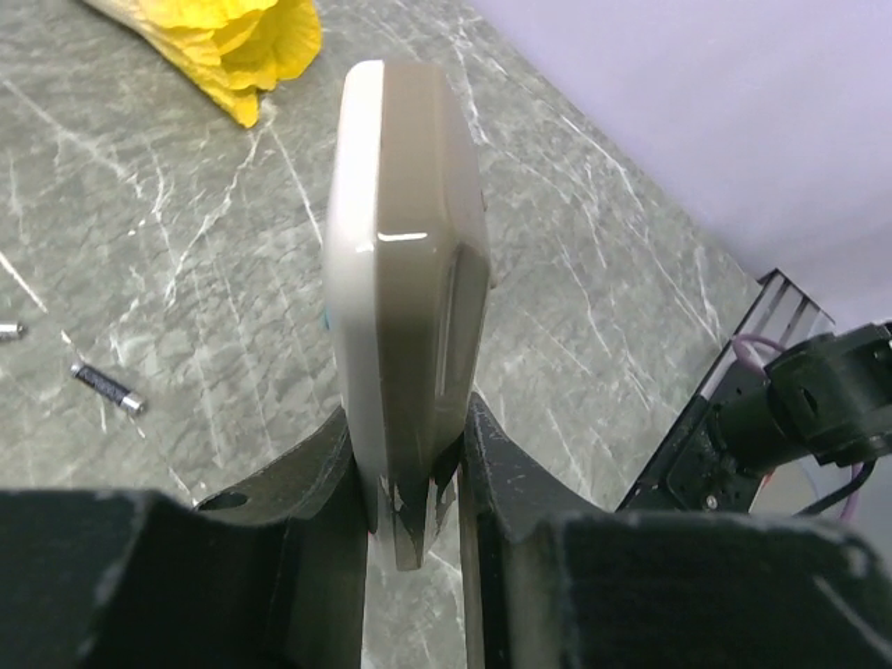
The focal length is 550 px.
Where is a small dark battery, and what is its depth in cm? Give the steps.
Pixel: (88, 375)
Edges: (72, 365), (144, 410)
Span in the image = √((144 - 72)² + (410 - 365)²) = 85 px
True span ≈ 4.5 cm
Distance = focal length · true span / span in the image = 550 · 4.5 / 85 = 29.1 cm
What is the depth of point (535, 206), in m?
0.539
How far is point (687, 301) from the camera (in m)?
0.560
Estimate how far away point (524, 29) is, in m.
0.705
